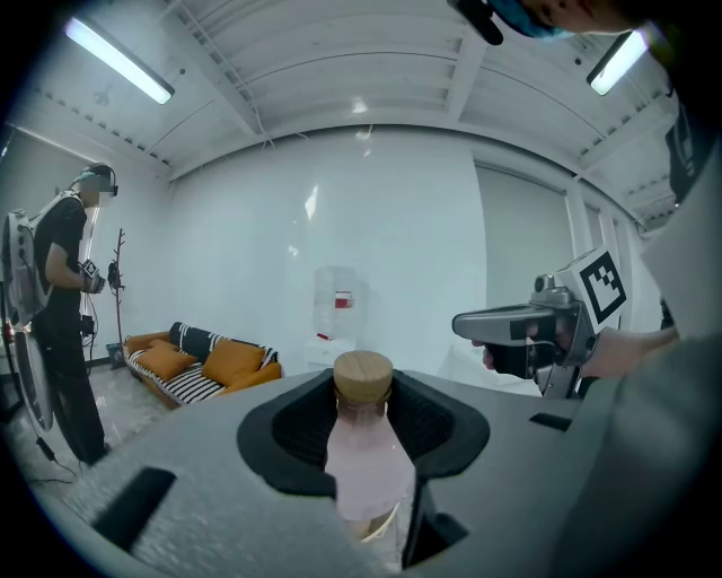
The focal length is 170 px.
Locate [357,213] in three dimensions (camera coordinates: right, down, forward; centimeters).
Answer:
(-3.2, -58.2, 129.6)

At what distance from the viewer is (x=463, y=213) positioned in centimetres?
120.4

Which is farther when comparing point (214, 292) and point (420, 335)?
point (214, 292)

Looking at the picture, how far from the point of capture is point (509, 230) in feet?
4.153

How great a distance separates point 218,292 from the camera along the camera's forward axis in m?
1.420

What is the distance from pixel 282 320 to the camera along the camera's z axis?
4.359ft

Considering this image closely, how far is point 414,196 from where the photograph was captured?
1.251 metres

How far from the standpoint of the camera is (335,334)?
1.036m

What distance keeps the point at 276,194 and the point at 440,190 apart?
1.461m

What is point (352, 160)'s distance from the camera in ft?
4.333

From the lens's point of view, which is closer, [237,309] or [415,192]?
[415,192]

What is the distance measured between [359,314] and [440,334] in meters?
0.637

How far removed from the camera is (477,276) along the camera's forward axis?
1.176 metres

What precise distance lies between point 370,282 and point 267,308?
2.961ft

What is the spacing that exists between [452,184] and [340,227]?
1034 millimetres

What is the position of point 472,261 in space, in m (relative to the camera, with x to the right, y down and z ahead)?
(0.868, -0.197, 1.185)

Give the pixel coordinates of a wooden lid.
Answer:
[363,377]

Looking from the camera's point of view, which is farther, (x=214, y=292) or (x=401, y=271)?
(x=214, y=292)
